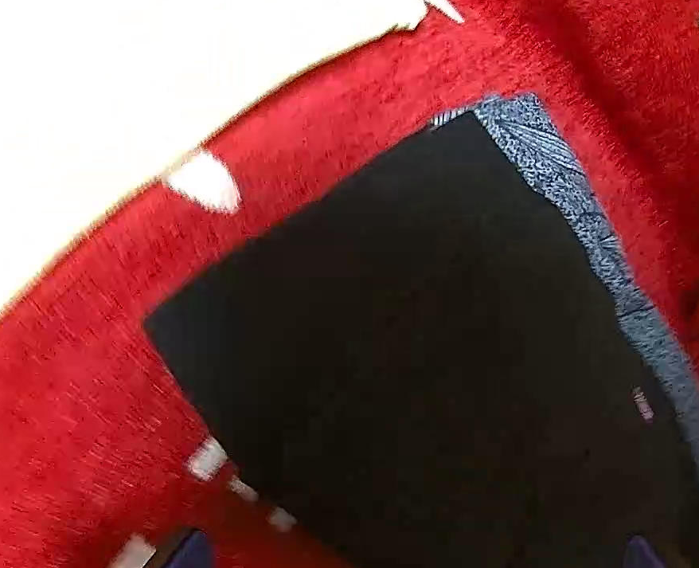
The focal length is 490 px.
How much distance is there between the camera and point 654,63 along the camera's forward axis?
0.208 metres

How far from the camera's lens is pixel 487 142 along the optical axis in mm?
215

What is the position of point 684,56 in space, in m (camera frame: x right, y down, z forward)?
(0.164, -0.130, 0.194)

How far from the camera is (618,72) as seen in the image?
0.226 metres

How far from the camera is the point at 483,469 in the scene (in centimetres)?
16.8

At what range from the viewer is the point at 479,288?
18.9 centimetres

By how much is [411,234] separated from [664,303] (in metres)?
0.193

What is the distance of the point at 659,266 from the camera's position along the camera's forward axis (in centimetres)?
26.8

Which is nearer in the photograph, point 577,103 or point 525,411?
point 525,411

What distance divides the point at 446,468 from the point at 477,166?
128mm

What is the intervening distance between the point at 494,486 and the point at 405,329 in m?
0.068

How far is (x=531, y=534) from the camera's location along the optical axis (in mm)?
165

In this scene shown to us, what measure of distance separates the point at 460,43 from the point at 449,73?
0.029m

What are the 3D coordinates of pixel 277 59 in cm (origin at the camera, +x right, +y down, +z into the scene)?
(-3.1, -9.3, 18.8)

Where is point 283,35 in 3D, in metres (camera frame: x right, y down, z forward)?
(-0.031, -0.107, 0.191)

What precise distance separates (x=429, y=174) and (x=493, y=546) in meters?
0.150

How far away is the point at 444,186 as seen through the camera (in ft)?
0.652

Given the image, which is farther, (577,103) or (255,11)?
(577,103)

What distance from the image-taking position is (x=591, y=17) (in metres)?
0.216
